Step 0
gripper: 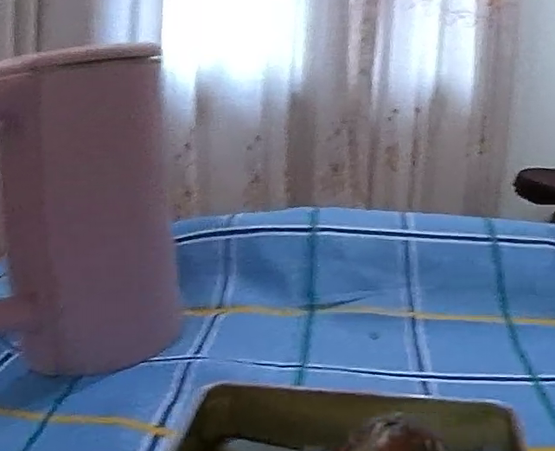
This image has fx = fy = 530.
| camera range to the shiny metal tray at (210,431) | 10 in |
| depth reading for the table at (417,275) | 16 in |
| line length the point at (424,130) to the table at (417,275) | 63 in |
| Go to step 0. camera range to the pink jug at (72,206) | 13 in |
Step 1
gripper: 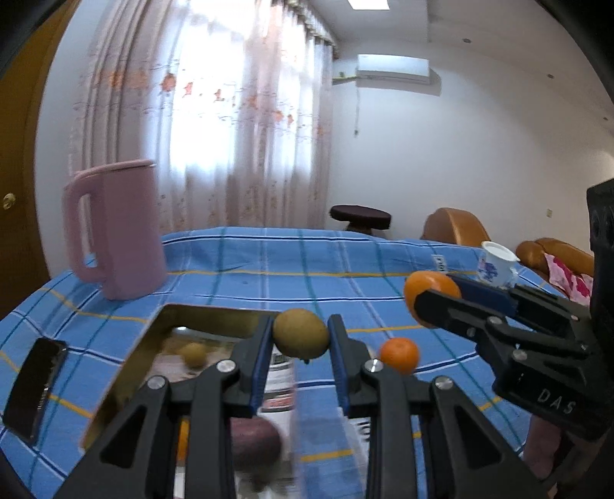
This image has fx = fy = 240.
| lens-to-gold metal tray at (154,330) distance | 8 in |
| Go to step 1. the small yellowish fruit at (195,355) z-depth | 8 in |
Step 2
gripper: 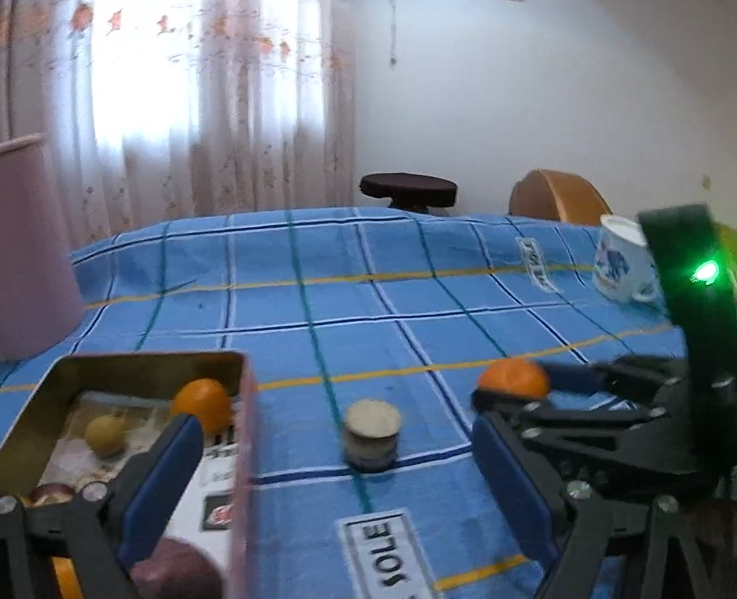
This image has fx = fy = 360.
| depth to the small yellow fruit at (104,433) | 6 in |
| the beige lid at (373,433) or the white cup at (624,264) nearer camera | the beige lid |
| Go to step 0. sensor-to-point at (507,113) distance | 90 in |
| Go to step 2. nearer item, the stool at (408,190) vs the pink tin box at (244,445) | the pink tin box |
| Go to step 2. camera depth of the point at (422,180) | 85 in |
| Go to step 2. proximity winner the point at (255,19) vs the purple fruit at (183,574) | the purple fruit at (183,574) |
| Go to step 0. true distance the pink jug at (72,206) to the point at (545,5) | 102 in |
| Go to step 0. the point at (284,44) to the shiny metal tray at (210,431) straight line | 48 in |
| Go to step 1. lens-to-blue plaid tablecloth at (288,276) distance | 16 in |
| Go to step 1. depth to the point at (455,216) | 51 in |
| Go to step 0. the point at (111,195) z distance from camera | 13 in |
